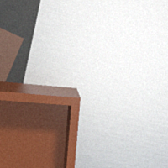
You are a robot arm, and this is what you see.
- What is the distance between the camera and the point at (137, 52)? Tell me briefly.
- Depth: 28.5 cm.
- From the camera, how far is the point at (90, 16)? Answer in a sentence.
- That's 28.0 cm.
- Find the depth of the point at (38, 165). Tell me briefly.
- 28.7 cm from the camera.
